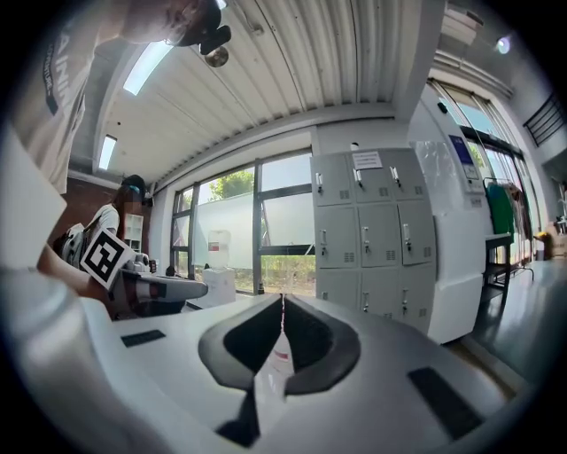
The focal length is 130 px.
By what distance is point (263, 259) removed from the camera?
1897 mm

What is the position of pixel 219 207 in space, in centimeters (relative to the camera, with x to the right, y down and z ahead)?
(-123.7, -37.7, 234.9)

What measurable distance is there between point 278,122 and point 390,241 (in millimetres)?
1999

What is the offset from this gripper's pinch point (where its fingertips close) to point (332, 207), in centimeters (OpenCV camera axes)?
(35.4, -19.8, 82.4)

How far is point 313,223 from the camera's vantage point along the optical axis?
173.4 centimetres

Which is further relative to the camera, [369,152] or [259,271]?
[259,271]

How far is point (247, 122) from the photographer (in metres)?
1.68

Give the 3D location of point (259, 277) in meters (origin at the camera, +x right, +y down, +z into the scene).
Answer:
(-0.371, 0.708, 1.835)

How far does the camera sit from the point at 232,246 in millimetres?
2136

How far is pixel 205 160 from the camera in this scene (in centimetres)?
213.6

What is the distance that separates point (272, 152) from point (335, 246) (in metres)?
1.83

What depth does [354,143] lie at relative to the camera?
952mm

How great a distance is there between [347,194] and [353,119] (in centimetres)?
142.3

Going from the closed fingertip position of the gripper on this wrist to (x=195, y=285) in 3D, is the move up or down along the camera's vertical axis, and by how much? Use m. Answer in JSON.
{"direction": "down", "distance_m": 0.036}

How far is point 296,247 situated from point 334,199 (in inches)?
36.75

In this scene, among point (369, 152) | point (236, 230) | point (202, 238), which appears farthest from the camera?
point (202, 238)

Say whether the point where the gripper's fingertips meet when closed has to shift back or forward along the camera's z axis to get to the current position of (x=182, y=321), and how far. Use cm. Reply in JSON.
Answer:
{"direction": "back", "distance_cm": 5.7}

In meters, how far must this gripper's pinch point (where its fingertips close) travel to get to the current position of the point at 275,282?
1.84

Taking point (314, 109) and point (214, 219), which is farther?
point (214, 219)

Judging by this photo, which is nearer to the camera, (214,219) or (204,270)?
(204,270)

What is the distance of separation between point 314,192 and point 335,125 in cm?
130.9

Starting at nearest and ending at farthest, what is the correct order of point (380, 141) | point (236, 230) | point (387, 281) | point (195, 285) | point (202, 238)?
1. point (195, 285)
2. point (387, 281)
3. point (380, 141)
4. point (236, 230)
5. point (202, 238)

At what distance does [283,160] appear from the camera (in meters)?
2.02

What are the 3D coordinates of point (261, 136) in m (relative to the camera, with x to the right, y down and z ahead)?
(-0.346, -1.374, 1.749)

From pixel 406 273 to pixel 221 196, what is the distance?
9.246 ft

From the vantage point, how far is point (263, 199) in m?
2.00

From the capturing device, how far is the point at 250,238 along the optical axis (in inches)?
79.68
